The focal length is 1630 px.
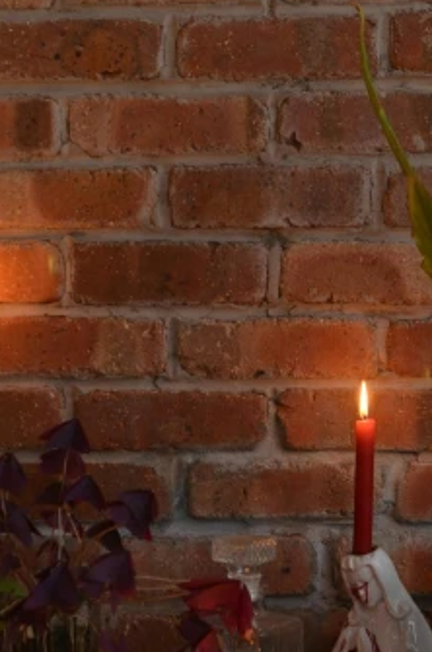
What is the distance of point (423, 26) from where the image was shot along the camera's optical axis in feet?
5.98

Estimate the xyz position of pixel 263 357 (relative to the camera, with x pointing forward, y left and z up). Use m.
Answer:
(1.83, -0.05, -0.03)

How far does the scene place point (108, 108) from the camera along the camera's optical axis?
1.83 metres

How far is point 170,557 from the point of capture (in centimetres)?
183

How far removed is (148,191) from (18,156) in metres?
0.15

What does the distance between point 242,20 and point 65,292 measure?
36 centimetres

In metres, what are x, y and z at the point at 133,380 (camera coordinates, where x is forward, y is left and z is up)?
(1.84, 0.09, -0.06)

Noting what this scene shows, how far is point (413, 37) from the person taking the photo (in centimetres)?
182

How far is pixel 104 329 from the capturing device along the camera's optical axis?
1.83 meters

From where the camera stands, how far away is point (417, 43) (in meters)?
1.82

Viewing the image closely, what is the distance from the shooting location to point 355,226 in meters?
1.83

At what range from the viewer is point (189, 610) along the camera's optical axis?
1599 millimetres

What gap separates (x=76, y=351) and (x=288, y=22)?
44 cm

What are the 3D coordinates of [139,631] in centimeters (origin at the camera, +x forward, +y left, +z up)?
(183, 9, -34)

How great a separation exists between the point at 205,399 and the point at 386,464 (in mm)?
214

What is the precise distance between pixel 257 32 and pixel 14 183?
0.32 m

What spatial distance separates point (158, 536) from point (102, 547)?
0.23 feet

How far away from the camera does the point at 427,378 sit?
5.99ft
